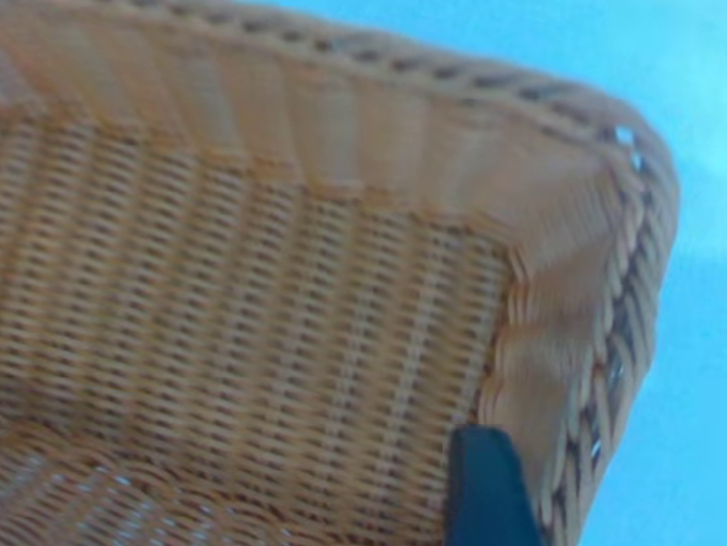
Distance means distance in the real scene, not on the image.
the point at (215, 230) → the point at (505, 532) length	27 cm
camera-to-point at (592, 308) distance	26 cm
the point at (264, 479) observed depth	34 cm
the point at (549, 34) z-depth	34 cm
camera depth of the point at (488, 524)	10 cm
